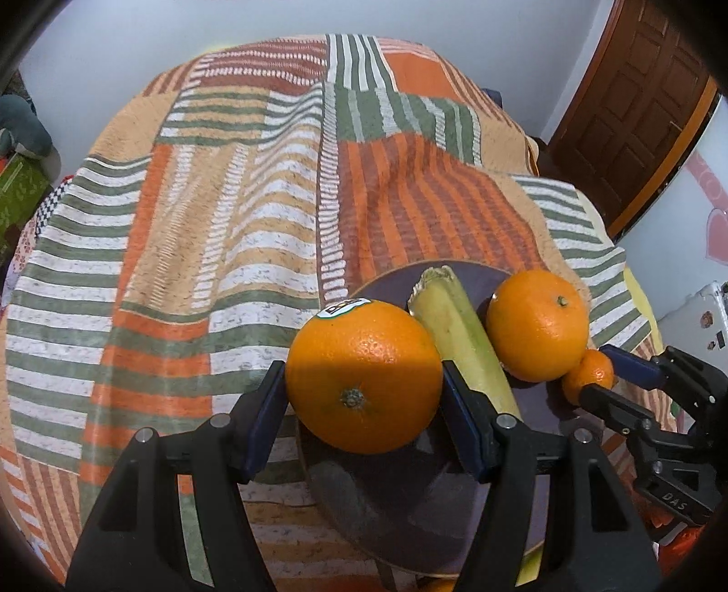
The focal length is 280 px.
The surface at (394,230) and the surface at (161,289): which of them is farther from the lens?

The surface at (394,230).

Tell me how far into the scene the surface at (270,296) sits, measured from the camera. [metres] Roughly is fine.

0.15 meters.

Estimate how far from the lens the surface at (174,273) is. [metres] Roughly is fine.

0.16 meters.

